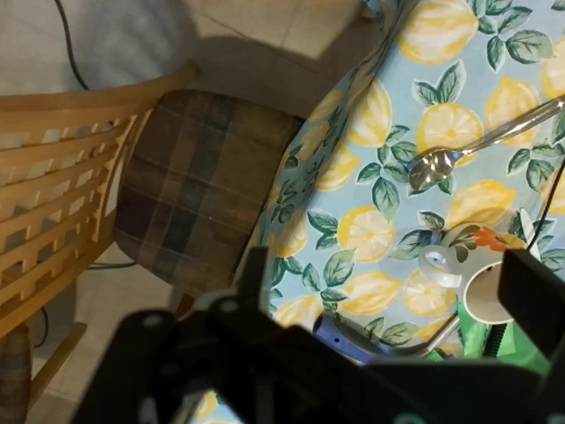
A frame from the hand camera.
**Question:** What's the z-distance of point (x=319, y=78) from the camera (m)?
**Answer:** 1.146 m

**Question:** What's the 3D distance point (x=76, y=368) to point (x=469, y=49) (m)?
**Answer:** 1.731 m

**Question:** Which of point (x=451, y=143) and point (x=214, y=87) is the camera farther from?
**Answer:** point (x=214, y=87)

**Question:** in the picture how much farther away point (x=404, y=239) is than point (x=469, y=49)
In m, please.
**Answer:** 0.095 m

**Question:** Point (x=76, y=368) or point (x=92, y=248), farther from camera?
**Answer:** point (x=76, y=368)

**Question:** Based on this photo, what's the distance between point (x=214, y=87) and point (x=92, y=248) (m)?
**Answer:** 0.551 m

